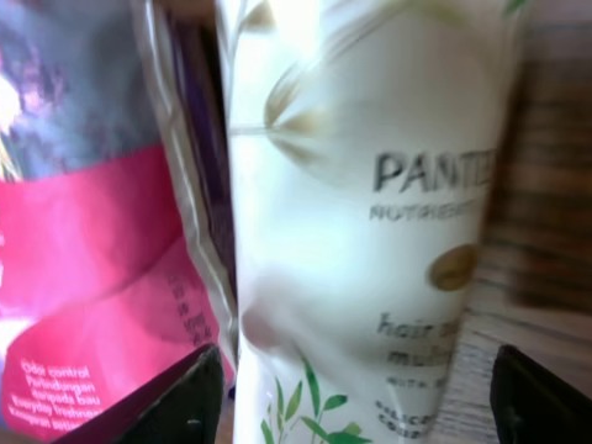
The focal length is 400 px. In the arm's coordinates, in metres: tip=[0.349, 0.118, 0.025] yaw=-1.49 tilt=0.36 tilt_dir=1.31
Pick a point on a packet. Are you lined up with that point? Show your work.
Packet: pixel (368, 82)
Going straight down, the gripper lands at: (354, 367)
Error right in the image ≈ 0.008 m
Error up in the image ≈ 0.064 m
Image right, in the arm's axes = (cos(yaw), sin(yaw)) = (cos(-1.49), sin(-1.49)) = (0.081, -0.997)
Image up, in the arm's axes = (-sin(yaw), cos(yaw)) = (0.997, 0.081)
Move = error right * image right + error up * image up = 0.008 * (0.081, -0.997) + 0.064 * (0.997, 0.081) = (0.064, -0.003) m
Target = tip + move = (0.349, 0.118) + (0.064, -0.003) = (0.413, 0.115) m
Length of the move = sqrt(0.064^2 + (-0.003)^2) = 0.064 m
Lined up (within 0.02 m)? 0.064 >= 0.02, so no
